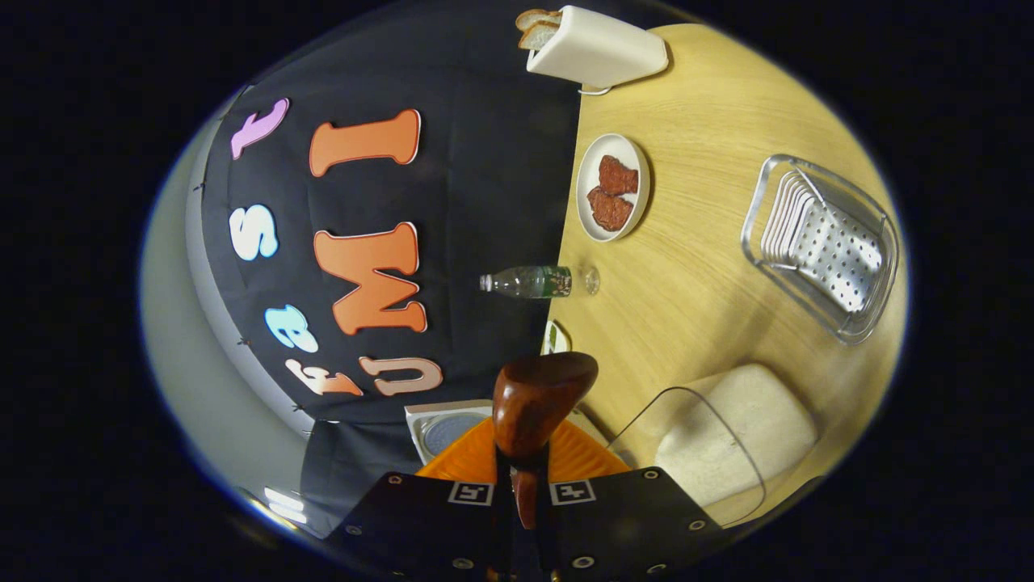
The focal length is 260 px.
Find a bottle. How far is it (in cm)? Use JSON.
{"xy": [522, 281], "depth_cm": 43.4}
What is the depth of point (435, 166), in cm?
48.6
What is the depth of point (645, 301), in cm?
34.7
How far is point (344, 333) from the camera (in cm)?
69.0
